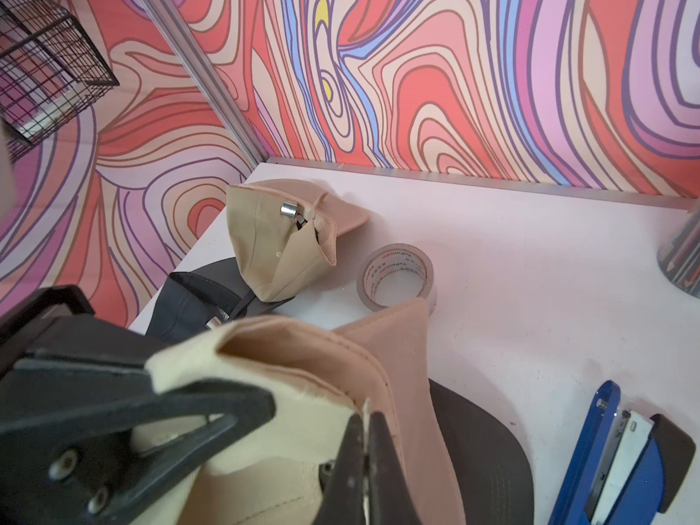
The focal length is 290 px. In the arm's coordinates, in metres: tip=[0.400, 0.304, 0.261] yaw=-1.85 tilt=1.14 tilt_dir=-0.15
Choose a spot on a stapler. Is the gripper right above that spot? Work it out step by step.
Stapler: at (618, 463)
Spot straight below the gripper: (439, 481)
Offset right in the picture ≈ 0.146 m
Offset up in the picture ≈ 0.009 m
Picture right, in the arm's axes = (cos(yaw), sin(yaw)) = (cos(-1.85), sin(-1.85)) = (-0.276, -0.961)
Picture up, in the arm's axes = (-sin(yaw), cos(yaw)) = (0.961, -0.276)
Move = offset right · picture right + offset up · picture up = 0.146 · (-0.276, -0.961) + 0.009 · (0.961, -0.276) = (-0.032, -0.143) m
New position = tip + move = (0.400, 0.304) + (-0.032, -0.143) = (0.368, 0.161) m
Distance to move = √((-0.032)² + (-0.143)²) = 0.147 m
Lined up (within 0.02 m)? 0.147 ≥ 0.02, so no
